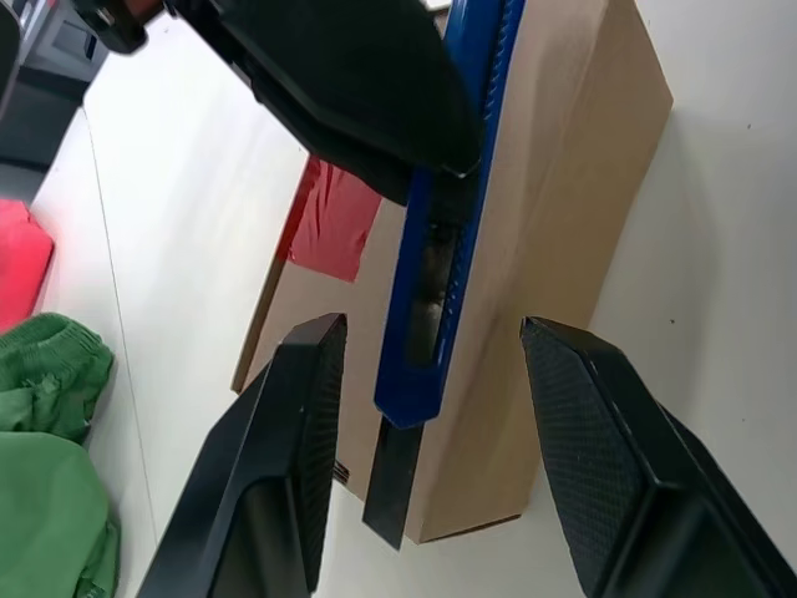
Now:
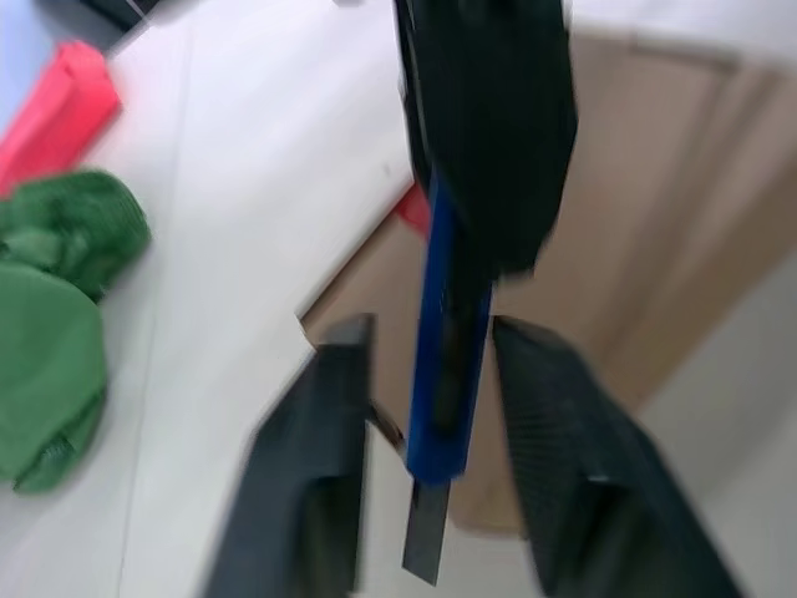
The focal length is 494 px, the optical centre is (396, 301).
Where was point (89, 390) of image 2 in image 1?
[99, 524]
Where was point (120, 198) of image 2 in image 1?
[65, 329]
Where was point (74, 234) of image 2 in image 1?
[40, 381]
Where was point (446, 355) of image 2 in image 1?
moved
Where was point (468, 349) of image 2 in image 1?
moved
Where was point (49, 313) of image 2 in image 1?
[30, 466]
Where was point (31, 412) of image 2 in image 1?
[49, 569]
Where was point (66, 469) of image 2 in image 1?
out of view
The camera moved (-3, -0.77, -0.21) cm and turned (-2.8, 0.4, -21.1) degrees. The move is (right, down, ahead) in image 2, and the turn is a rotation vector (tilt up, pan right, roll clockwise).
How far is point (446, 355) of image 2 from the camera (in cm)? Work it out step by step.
Match in image 1: it moved, so can't triangulate
Depth ≈ 9.9 cm
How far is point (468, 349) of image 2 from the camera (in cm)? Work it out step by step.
Match in image 1: it moved, so can't triangulate
Depth ≈ 9.8 cm
